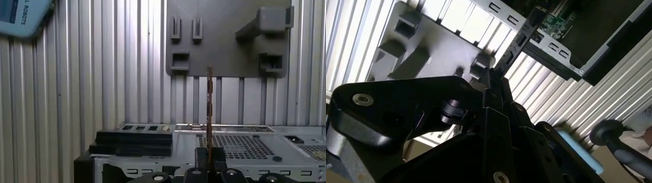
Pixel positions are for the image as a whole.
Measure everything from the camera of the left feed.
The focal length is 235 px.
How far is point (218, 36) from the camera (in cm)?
39.3
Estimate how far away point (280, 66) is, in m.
0.367
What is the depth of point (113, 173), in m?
0.254
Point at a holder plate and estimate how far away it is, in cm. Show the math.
Location: (228, 11)
Opposite edges: (167, 9), (293, 11)
Apparent span = √((293 − 167)² + (11 − 9)²) = 126 px
Real span ≈ 20.1 cm
Distance from the camera = focal length × real span ÷ apparent span = 235 × 20.1 ÷ 126 = 37.5 cm
